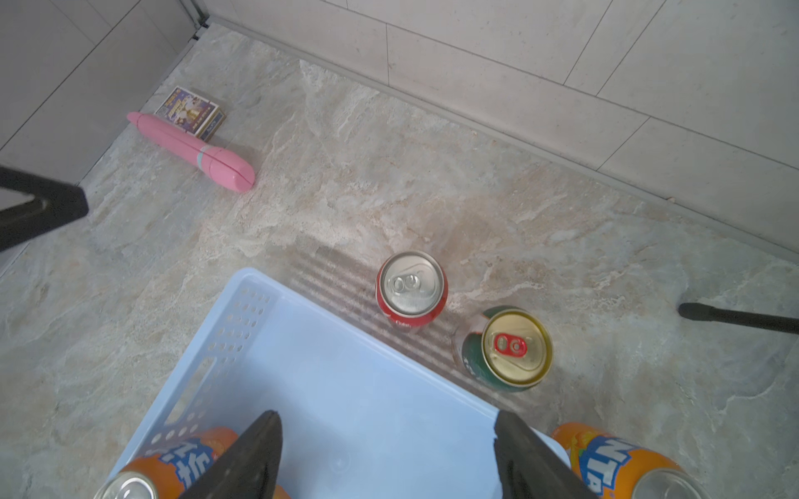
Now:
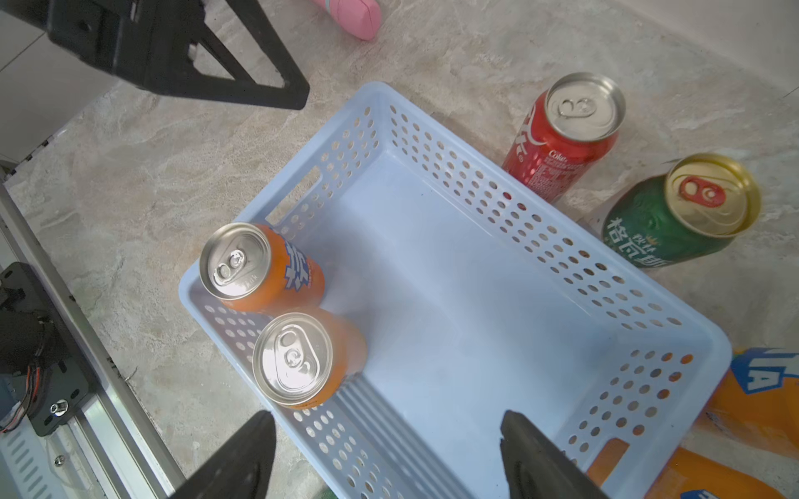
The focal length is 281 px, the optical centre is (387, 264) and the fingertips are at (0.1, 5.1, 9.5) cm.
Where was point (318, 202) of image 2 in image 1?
[221, 374]
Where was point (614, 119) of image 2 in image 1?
[437, 288]
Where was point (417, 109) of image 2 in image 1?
[286, 290]
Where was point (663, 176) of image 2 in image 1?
[482, 336]
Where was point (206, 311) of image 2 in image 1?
out of view
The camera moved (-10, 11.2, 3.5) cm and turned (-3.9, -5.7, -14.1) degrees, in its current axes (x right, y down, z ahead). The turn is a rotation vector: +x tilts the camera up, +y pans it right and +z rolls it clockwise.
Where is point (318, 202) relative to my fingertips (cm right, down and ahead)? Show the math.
Match in image 1: (221, 374)
Lens distortion: small, but non-square pixels can throw off triangulation
Estimated depth ≈ 30.4 cm
Right of the camera ≈ -7.5 cm
Down from the camera ≈ -6.3 cm
From the fingertips = (right, down, depth) − fingertips = (-7.5, -6.3, 30.4) − (0.1, 5.1, 9.5) = (-7.6, -11.4, 20.9) cm
Between the fingers? no
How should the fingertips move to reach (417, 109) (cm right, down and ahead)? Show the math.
Match in image 1: (286, 290)
Lens distortion: small, but non-square pixels can throw off triangulation
Estimated depth ≈ 25.5 cm
Right of the camera ≈ 2.7 cm
Down from the camera ≈ -13.1 cm
From the fingertips = (right, down, depth) − fingertips = (2.7, -13.1, 25.5) − (0.1, 5.1, 9.5) = (2.6, -18.2, 16.0) cm
Between the fingers? no
